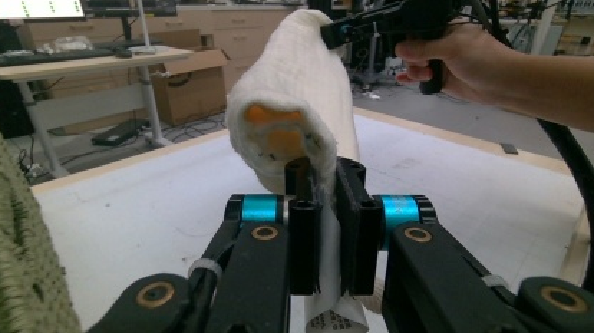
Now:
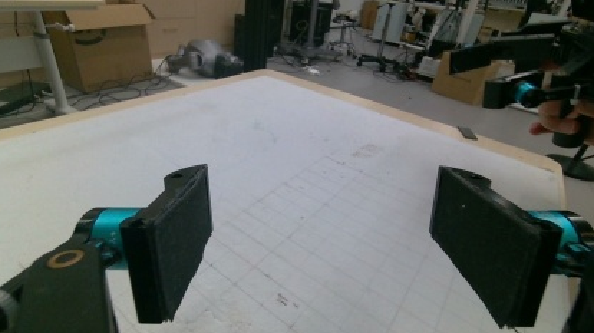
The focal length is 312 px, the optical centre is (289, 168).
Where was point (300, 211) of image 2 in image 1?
hidden
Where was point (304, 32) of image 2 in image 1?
[365, 59]
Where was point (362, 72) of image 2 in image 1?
[424, 94]
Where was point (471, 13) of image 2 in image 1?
[546, 25]
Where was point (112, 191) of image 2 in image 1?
[220, 190]
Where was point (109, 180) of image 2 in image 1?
[217, 183]
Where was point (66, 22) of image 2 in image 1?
[163, 70]
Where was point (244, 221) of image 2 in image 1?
hidden
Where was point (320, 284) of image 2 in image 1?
hidden
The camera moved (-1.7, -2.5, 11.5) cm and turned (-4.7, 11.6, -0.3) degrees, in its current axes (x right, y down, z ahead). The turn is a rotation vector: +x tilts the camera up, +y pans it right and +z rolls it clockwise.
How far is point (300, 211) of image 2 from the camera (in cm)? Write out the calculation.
Same point in image 1: hidden, so can't triangulate
Estimated depth ≈ 28.0 cm
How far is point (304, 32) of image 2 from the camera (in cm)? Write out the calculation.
Same point in image 1: (365, 59)
Lens distortion: small
Corrected for the turn = (365, 59) rotated by (4.7, -11.6, 0.3) degrees = (302, 33)
Parallax in x = 302 − 304 = -2 px, too small to triangulate
Estimated depth ≈ 358.8 cm
